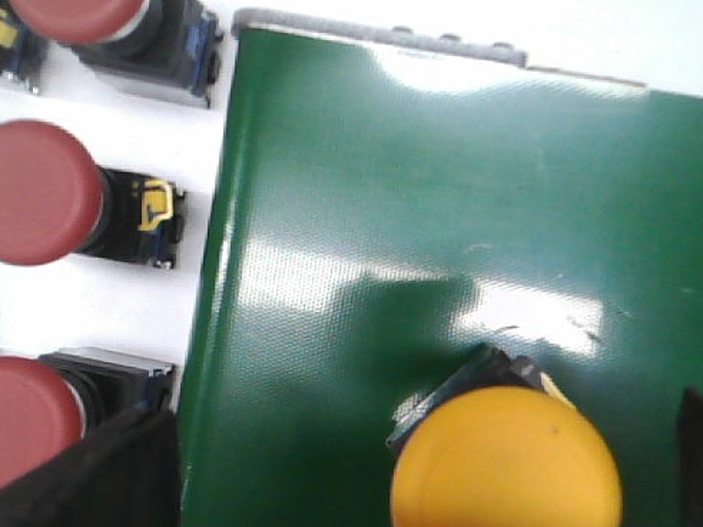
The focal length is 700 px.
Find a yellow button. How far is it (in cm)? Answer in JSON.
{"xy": [506, 500], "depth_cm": 10.7}
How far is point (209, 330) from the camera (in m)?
0.19
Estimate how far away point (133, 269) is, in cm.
25.8
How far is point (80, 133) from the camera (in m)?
0.26
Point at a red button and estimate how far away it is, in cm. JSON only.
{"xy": [35, 192], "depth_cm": 18.5}
